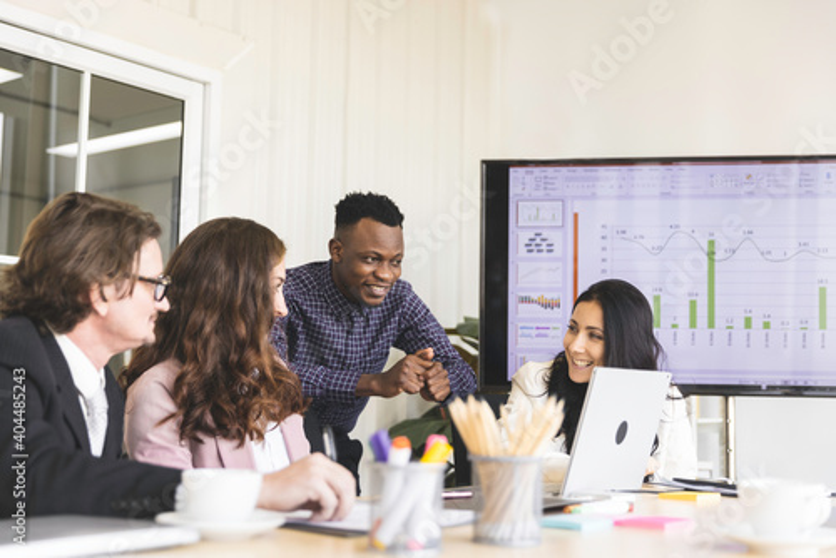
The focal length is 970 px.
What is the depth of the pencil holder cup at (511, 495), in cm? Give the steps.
Opposite edges: (506, 457), (506, 546)
Real span ≈ 11.0 cm
Span in the image = 546 − 457 = 89 px
Distance from the camera = focal length × real span ÷ span in the image = 970 × 11.0 ÷ 89 = 119.9 cm
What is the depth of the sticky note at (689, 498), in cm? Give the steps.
Opposite edges: (658, 496), (720, 499)
Real span ≈ 11.6 cm
Span in the image = √((720 − 658)² + (499 − 496)²) = 62 px
Distance from the camera = focal length × real span ÷ span in the image = 970 × 11.6 ÷ 62 = 181.5 cm
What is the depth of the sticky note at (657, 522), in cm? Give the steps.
Opposite edges: (614, 519), (690, 523)
Real span ≈ 11.1 cm
Span in the image = √((690 − 614)² + (523 − 519)²) = 76 px
Distance from the camera = focal length × real span ÷ span in the image = 970 × 11.1 ÷ 76 = 141.7 cm
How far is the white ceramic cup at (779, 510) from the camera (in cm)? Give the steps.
Opposite edges: (741, 506), (831, 506)
Real span ≈ 11.4 cm
Span in the image = 831 − 741 = 90 px
Distance from the camera = focal length × real span ÷ span in the image = 970 × 11.4 ÷ 90 = 122.9 cm
